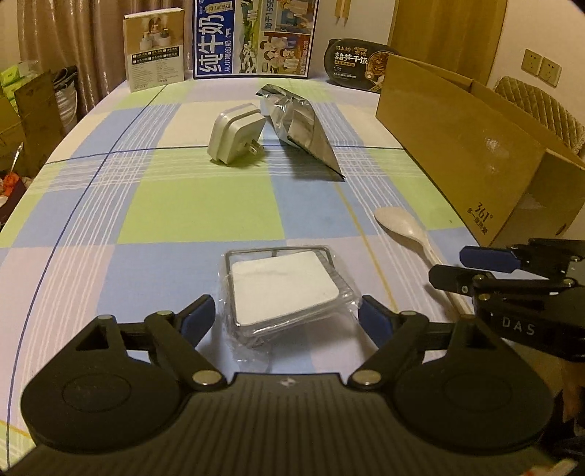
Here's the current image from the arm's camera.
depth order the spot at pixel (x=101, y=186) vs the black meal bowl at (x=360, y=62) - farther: The black meal bowl at (x=360, y=62).
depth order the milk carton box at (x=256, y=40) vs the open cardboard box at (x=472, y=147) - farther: The milk carton box.
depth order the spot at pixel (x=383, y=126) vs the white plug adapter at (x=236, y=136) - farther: The spot at pixel (x=383, y=126).
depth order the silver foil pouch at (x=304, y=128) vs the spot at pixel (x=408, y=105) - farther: The spot at pixel (x=408, y=105).
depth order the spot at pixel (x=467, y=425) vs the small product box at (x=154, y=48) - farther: The small product box at (x=154, y=48).
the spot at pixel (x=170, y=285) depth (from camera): 17.8 cm.
